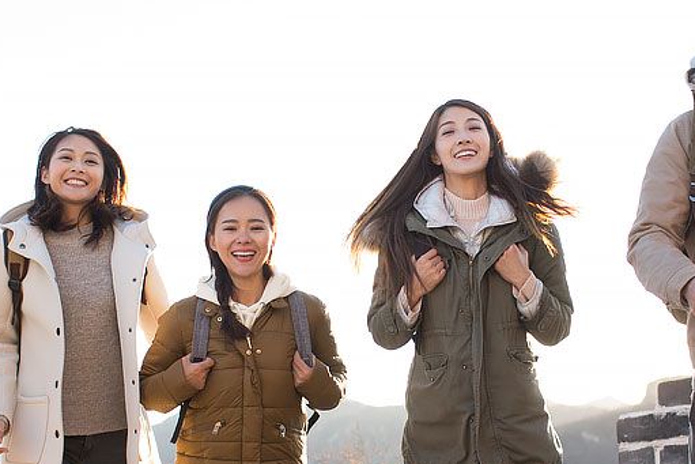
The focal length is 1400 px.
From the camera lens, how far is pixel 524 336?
161 inches

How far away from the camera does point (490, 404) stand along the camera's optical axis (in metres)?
3.99

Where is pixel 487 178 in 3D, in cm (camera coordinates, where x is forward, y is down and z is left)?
(430, -16, -43)

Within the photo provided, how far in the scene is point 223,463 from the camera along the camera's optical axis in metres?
4.19

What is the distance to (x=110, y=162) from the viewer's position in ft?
16.1

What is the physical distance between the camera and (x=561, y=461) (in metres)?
3.97

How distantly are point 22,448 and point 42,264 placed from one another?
1.97 feet

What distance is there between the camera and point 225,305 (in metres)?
4.41

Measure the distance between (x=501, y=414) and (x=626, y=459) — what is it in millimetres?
2481

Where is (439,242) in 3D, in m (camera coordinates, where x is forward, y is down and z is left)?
(4.18, 0.03, -0.28)

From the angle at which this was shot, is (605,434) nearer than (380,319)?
No

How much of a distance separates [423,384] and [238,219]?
823mm

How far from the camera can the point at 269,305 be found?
4.42m

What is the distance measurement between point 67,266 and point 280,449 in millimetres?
1017

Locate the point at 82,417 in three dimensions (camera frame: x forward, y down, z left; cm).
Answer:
(456, 60, 86)

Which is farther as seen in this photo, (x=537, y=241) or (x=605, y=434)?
(x=605, y=434)

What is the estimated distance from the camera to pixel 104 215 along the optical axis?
15.7ft

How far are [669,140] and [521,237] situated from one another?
0.54 meters

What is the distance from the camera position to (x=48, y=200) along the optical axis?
4.75 meters

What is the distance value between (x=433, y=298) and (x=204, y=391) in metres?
0.77
